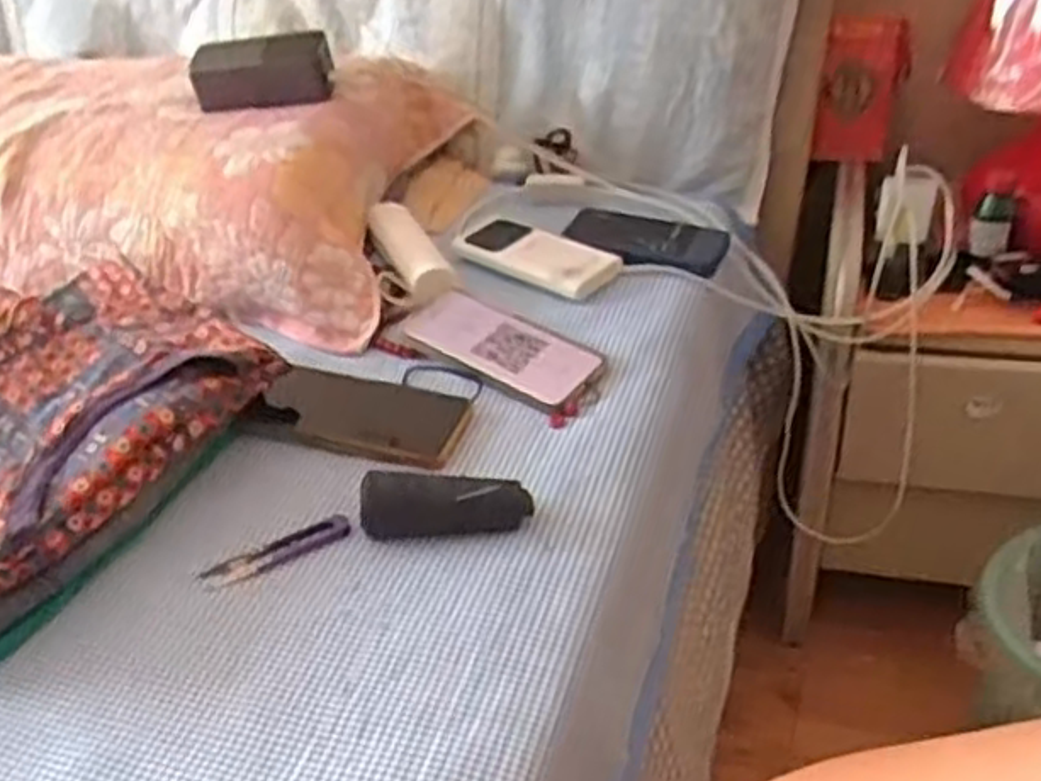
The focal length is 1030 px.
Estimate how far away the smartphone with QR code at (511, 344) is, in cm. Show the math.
Edges: (416, 310), (588, 389)
Actual size ~ 15.4 cm
Size in pixels = sqrt((588 - 416)**2 + (389 - 310)**2) = 189 px
Depth = focal length * actual size / size in pixels = 1030 * 15.4 / 189 = 83.9 cm
